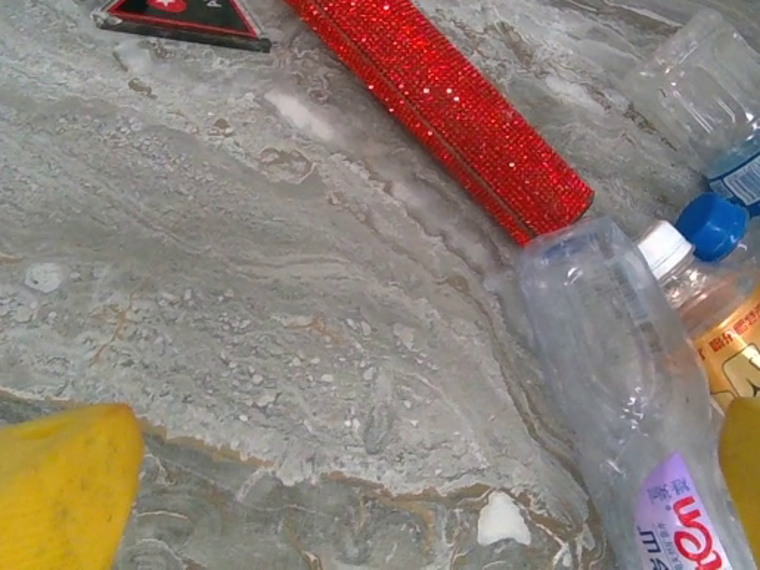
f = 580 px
Compared with the orange-labelled bottle @ [759, 349], which side edge of the frame is the purple-printed bottle @ [619, 364] farther from, left or right? Format: JSON
=> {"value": "right"}
Suppose the orange-labelled bottle @ [759, 349] gets towed away from the triangle tag @ [185, 2]. Which side of the orange-labelled bottle @ [759, 349] is at the front, right or left? Format: JSON
=> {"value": "right"}
Which half of the photo could you skip when looking for the purple-printed bottle @ [619, 364], right or left? Format: JSON
=> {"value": "left"}
